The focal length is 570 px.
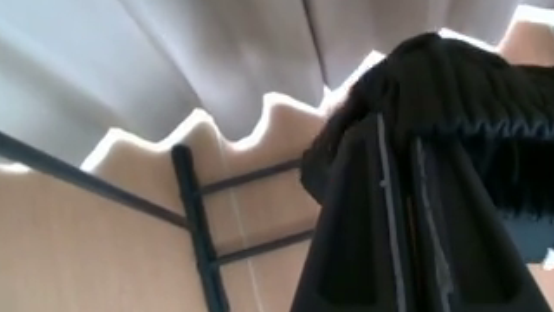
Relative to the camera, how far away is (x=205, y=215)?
54.10 inches

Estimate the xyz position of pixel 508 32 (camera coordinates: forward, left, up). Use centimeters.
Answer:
(129.7, -55.5, 29.8)

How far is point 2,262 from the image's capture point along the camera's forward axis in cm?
143.8

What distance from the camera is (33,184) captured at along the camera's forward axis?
1484 millimetres

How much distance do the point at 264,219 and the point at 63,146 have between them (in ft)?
1.539

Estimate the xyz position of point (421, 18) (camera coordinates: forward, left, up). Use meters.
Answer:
(1.157, -0.304, 0.288)

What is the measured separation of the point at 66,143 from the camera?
1.280m

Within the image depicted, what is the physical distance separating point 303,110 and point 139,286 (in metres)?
0.571

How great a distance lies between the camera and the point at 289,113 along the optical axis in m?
1.420

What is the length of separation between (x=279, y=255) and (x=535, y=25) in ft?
2.716

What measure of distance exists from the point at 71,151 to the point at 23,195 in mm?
254

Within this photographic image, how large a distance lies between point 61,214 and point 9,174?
173mm

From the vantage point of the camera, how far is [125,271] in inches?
54.33

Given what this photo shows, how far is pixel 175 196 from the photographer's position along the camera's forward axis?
1.396 meters

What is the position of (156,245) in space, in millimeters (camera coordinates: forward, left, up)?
(1387, 279, -213)

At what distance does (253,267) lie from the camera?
52.38 inches

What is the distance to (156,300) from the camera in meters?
1.344
